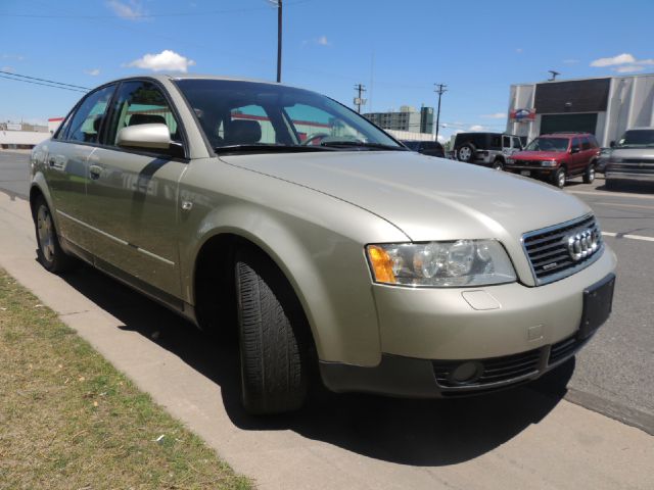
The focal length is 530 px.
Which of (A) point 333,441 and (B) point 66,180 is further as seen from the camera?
(B) point 66,180

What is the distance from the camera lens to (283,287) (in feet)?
7.36

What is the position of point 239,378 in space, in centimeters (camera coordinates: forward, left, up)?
(294, 49, -74)

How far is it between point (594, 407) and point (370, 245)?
1.66 m

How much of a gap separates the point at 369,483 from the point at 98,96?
3.52 meters

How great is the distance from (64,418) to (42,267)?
3137mm

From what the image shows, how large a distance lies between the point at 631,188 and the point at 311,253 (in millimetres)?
18000

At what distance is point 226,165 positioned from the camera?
2.55 meters

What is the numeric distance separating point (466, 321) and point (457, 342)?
0.09 m

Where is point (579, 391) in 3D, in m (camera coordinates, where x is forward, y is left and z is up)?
(2.86, -1.37, -0.80)

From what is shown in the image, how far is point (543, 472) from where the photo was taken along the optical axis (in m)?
2.15

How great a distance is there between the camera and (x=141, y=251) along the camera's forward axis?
3027 millimetres

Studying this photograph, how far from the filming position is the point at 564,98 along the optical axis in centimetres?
3794

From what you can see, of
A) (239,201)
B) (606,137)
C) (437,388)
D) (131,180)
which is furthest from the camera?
(606,137)

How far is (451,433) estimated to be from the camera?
2.44 metres

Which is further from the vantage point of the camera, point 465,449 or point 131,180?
point 131,180

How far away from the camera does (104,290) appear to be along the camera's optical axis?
4473 millimetres

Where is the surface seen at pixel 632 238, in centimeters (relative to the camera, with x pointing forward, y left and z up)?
(732, -424, 9)

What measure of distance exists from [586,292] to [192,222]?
1799 mm

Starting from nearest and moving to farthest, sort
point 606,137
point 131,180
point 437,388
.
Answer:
1. point 437,388
2. point 131,180
3. point 606,137

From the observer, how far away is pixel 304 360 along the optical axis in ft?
7.44

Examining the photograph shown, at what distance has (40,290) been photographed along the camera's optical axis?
4352mm

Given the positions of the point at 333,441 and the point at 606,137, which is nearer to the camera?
the point at 333,441
